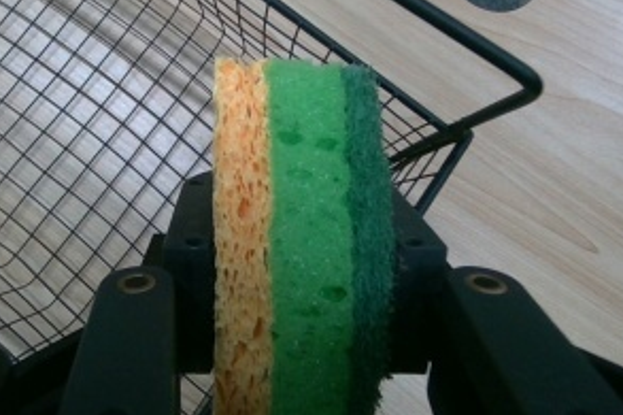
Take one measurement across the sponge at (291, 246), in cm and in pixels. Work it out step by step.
True size ≈ 2.7 cm
Edge pixels: (217, 246), (392, 246)
Apparent size = 392 - 217 = 175 px
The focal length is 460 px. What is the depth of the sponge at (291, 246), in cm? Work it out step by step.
Depth = focal length × true size / apparent size = 460 × 2.7 / 175 = 7.1 cm
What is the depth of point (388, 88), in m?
0.145
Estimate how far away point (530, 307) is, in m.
0.067
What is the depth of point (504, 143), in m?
0.222
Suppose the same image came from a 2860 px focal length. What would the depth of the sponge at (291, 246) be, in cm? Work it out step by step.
Depth = focal length × true size / apparent size = 2860 × 2.7 / 175 = 44.1 cm
